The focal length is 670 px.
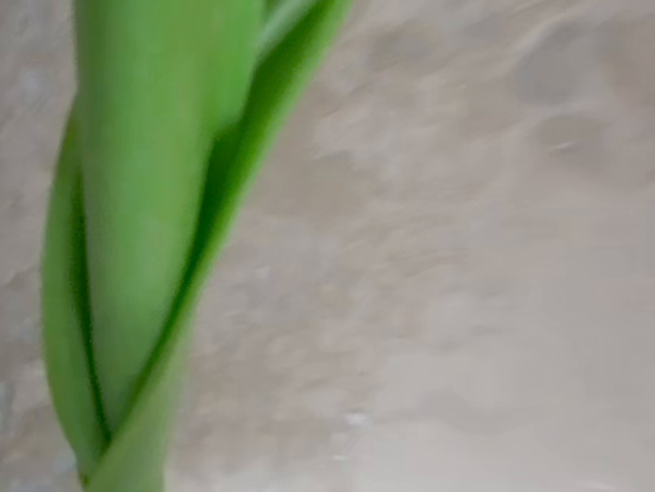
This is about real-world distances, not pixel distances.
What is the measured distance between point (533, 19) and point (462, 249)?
0.132ft

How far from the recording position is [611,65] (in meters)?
0.150

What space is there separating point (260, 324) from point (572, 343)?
59 millimetres

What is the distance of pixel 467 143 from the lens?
14.3cm

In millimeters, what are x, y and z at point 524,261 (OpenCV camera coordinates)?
(34, 4, 146)

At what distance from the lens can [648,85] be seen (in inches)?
5.98

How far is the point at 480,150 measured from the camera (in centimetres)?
14.4

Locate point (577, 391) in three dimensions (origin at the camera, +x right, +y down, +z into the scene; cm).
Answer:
(4.5, 2.7, 14.8)

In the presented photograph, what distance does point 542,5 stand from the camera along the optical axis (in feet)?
0.482

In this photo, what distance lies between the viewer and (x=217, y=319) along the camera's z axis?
130mm

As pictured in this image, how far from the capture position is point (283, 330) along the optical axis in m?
0.134

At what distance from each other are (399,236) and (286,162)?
0.025m

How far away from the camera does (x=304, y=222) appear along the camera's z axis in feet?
0.443

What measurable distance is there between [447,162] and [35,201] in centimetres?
7.8

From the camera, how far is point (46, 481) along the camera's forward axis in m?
0.120

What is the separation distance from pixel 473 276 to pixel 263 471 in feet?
0.174

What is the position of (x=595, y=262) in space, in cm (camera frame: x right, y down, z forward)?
(4.7, 0.4, 14.9)

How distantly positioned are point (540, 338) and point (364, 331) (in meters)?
0.033
